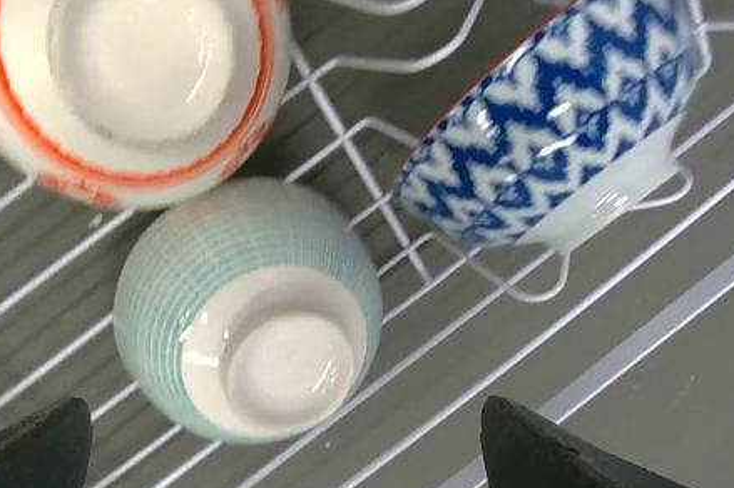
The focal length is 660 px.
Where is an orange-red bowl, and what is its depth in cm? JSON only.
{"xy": [109, 44], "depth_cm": 16.6}
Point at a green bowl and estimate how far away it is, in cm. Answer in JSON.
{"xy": [251, 311], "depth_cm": 22.4}
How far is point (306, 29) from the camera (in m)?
0.250
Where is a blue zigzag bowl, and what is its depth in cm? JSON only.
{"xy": [552, 102], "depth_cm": 18.7}
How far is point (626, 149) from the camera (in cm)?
19.6
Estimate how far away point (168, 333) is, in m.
0.232
